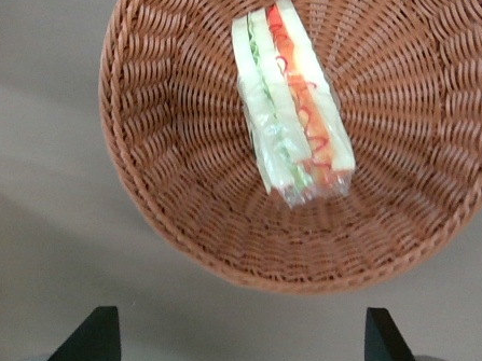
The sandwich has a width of 5.5 cm.
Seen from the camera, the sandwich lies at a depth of 24.8 cm.
